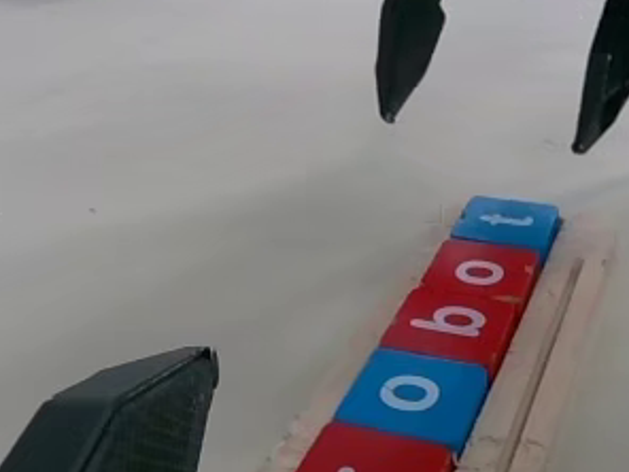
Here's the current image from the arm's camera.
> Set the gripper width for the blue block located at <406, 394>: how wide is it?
0.031 meters
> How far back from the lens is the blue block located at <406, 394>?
0.198 meters
